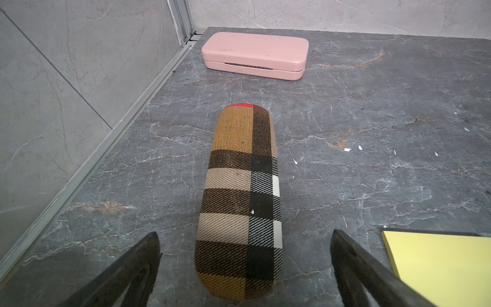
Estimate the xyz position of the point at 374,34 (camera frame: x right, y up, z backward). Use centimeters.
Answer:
(24.7, 20.1, -32.6)

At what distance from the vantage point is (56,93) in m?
0.210

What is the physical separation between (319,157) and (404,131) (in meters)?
0.105

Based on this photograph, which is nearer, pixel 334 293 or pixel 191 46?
pixel 334 293

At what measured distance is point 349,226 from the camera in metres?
0.141

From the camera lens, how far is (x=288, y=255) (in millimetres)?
132

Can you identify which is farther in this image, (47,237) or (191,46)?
(191,46)

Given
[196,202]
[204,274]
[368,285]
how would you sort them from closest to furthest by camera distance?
[368,285]
[204,274]
[196,202]

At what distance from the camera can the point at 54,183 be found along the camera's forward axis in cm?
22.2

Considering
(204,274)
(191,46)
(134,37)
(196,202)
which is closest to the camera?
(204,274)

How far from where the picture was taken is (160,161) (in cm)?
18.9

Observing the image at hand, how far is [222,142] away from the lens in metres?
0.150

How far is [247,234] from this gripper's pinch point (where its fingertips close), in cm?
1.6

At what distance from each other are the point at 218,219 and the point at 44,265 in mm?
152

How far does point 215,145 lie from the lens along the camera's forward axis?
15.1 cm

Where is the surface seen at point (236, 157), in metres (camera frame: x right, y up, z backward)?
(-0.007, -0.008, -0.141)

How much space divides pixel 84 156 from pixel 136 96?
129 mm

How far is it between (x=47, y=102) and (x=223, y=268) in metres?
0.271

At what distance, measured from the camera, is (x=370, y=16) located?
32.8cm

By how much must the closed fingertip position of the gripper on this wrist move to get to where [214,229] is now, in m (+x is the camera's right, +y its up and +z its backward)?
(-0.020, 0.000, -0.017)

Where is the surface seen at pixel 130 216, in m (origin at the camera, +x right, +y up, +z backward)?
(-0.104, -0.060, -0.156)

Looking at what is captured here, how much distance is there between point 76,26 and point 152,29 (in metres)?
0.143

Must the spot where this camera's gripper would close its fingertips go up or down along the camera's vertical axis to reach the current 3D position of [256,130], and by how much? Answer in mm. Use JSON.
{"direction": "up", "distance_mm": 64}

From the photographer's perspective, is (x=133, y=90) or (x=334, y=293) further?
(x=133, y=90)

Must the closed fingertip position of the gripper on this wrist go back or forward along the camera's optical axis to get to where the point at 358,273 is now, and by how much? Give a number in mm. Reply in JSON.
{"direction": "back", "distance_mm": 24}

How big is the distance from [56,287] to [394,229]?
0.266 meters

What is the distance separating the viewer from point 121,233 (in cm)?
14.9
